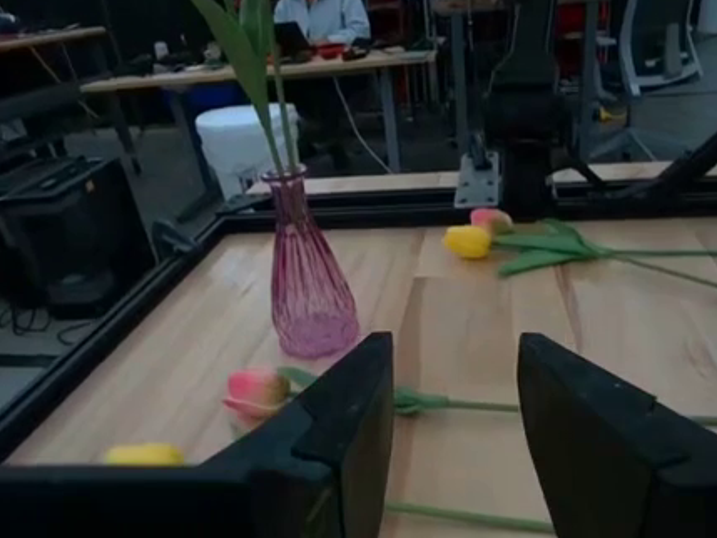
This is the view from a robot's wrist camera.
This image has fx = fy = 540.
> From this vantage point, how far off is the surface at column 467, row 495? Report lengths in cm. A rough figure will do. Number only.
30
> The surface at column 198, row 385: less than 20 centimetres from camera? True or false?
false
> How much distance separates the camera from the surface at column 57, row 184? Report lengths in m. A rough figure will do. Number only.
2.19
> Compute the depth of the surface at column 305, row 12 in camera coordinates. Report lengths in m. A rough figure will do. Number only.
2.98
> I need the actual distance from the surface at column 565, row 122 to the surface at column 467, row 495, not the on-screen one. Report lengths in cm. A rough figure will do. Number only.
39
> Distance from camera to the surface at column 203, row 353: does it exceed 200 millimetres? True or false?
true
